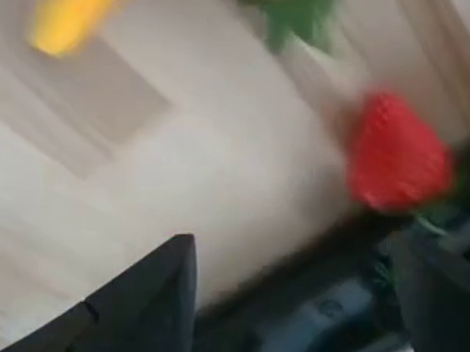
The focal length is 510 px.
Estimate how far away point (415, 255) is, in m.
0.096
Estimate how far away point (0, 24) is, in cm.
14.3
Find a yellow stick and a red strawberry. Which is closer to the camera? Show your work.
Yellow stick: at (76, 5), depth ≈ 13.4 cm
Red strawberry: at (400, 172), depth ≈ 16.0 cm
Compare the depths: 13.4 < 16.0
Answer: yellow stick
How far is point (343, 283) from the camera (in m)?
0.189
